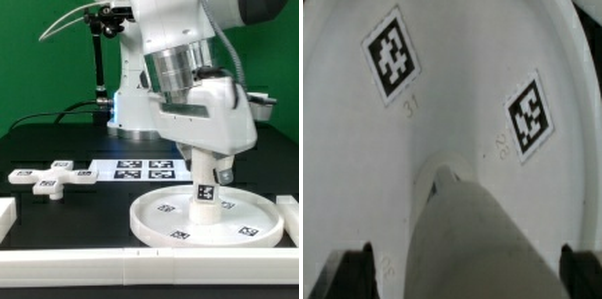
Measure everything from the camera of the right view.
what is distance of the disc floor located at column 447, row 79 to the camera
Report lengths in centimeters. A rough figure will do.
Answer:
14
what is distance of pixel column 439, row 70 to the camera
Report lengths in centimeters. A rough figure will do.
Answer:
14
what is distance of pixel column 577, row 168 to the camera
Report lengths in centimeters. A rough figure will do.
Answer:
15
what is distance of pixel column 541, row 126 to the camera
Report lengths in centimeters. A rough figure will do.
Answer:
15
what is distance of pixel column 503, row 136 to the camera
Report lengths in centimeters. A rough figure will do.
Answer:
14
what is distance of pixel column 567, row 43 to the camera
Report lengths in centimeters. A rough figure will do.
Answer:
14
